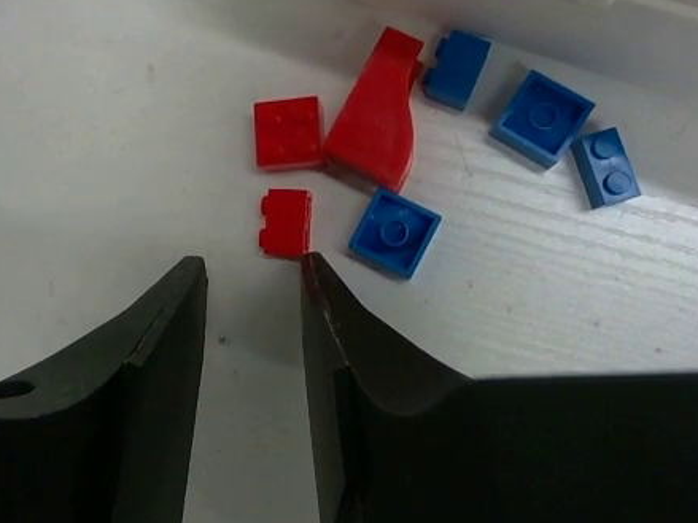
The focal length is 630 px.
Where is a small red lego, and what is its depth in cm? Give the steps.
Position in the image: (283, 237)
Opposite edges: (284, 256), (287, 189)
Span in pixels = sqrt((287 - 284)**2 + (256 - 189)**2) = 67 px
Actual span ~ 1.6 cm
Depth = focal length * actual span / span in pixels = 630 * 1.6 / 67 = 15.0 cm
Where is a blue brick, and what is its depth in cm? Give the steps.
Position in the image: (396, 229)
Opposite edges: (377, 266), (410, 202)
Span in pixels = sqrt((410 - 377)**2 + (266 - 202)**2) = 72 px
Actual span ~ 1.6 cm
Depth = focal length * actual span / span in pixels = 630 * 1.6 / 72 = 14.0 cm
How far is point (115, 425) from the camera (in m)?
0.068
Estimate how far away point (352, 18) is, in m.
0.160
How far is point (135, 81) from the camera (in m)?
0.170
